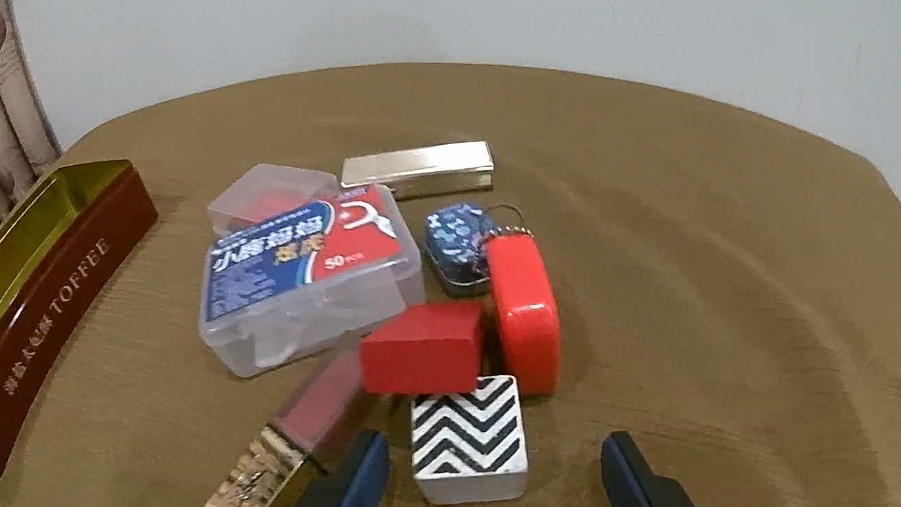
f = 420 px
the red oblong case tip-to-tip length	5.4 cm
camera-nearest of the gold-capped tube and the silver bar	the gold-capped tube
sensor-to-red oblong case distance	11.7 cm
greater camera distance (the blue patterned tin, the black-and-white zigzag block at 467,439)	the blue patterned tin
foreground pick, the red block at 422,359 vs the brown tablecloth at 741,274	the red block
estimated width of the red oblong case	1.8 cm
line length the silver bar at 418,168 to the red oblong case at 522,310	12.9 cm
